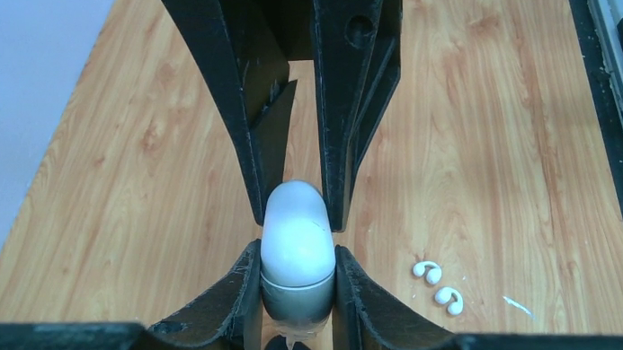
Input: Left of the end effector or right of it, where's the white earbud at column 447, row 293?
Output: That's right.
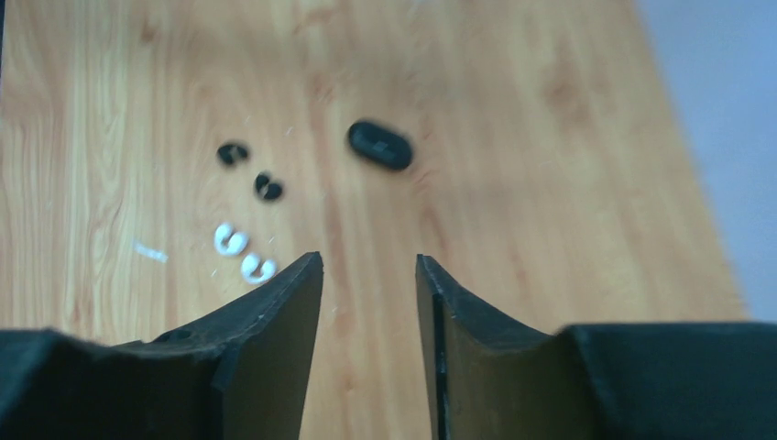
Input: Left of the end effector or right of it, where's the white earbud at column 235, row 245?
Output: That's left.
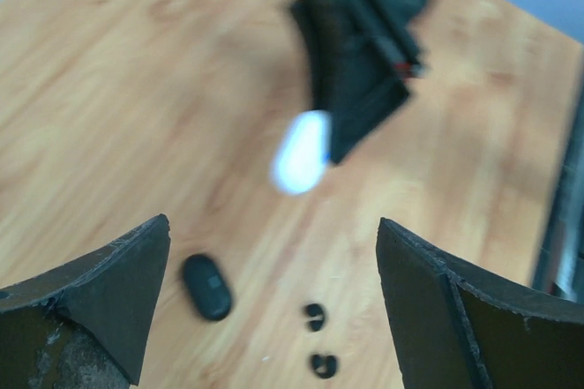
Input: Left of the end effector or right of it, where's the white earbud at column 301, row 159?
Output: That's right.
